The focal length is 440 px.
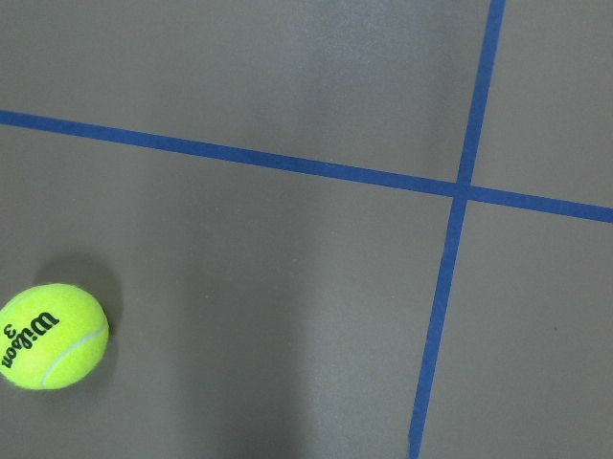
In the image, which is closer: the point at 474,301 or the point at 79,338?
the point at 79,338

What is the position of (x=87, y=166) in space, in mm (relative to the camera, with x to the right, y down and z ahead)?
(-160, -45, 323)

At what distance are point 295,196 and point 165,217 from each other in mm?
96

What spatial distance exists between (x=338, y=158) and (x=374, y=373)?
0.517 feet

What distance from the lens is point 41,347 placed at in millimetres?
264

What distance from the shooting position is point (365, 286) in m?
0.317

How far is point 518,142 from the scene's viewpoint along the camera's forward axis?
305 mm

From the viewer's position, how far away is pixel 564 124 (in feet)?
0.993

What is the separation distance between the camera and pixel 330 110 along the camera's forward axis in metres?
0.312

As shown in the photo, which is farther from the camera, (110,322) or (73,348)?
(110,322)

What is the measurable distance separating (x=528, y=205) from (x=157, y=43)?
28.6 cm

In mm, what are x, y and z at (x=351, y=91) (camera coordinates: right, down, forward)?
(32, -96, 310)

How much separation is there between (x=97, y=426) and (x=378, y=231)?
0.843ft

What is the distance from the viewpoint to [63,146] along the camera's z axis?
12.74 inches

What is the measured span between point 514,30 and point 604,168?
114mm

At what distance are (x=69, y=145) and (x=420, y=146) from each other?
10.01 inches

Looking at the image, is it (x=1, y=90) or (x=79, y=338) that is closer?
(x=79, y=338)

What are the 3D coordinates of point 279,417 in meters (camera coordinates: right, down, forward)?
(-0.020, 0.140, 0.325)

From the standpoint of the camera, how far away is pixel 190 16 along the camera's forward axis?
314 mm

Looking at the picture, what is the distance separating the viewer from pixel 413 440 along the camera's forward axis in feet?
1.052

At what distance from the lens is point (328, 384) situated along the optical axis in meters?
0.322
